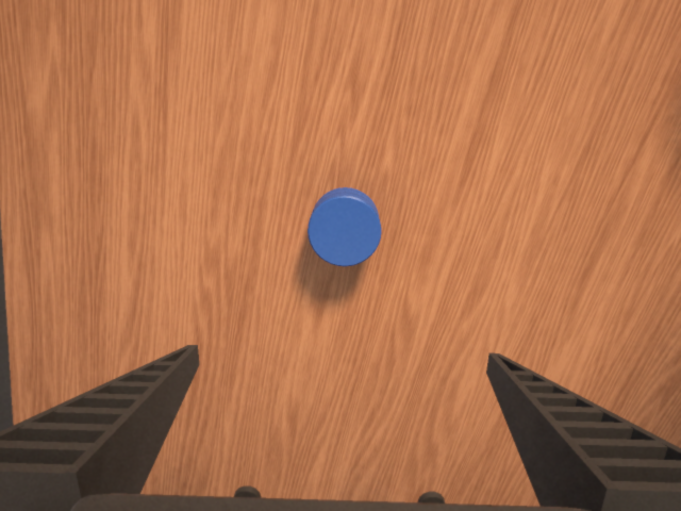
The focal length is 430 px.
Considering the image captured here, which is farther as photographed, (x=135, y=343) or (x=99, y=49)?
(x=135, y=343)

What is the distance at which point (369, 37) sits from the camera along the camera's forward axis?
20.3 cm

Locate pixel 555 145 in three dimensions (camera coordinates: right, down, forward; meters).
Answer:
(0.109, -0.056, 0.217)

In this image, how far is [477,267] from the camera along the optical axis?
24.1 centimetres

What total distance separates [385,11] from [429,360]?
191 mm

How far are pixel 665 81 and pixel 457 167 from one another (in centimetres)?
10.4

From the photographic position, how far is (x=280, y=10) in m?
0.200

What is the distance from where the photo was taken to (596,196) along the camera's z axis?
0.740ft

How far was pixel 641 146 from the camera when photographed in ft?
0.710

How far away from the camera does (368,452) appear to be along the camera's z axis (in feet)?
0.946

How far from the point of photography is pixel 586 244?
0.234m

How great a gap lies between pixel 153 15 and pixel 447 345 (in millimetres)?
233

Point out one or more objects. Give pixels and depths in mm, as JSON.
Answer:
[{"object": "cylinder", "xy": [344, 227], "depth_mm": 212}]

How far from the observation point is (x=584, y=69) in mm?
205

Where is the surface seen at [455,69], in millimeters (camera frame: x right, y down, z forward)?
(56, -89, 207)

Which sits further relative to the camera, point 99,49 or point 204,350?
point 204,350

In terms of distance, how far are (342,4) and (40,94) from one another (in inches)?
6.15
